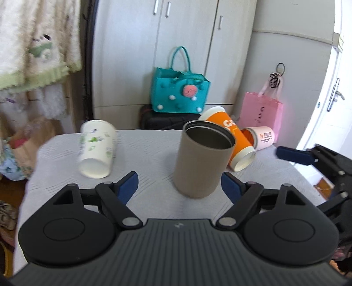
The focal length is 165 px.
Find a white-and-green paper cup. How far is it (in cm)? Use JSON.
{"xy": [96, 148], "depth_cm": 22.8}
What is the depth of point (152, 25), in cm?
74.9
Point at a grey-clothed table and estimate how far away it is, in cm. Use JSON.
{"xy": [149, 152], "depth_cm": 32.9}
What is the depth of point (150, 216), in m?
0.207
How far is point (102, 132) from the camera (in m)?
0.254
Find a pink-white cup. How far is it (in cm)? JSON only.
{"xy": [260, 137], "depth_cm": 36.4}
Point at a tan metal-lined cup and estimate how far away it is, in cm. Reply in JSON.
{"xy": [201, 159], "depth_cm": 20.3}
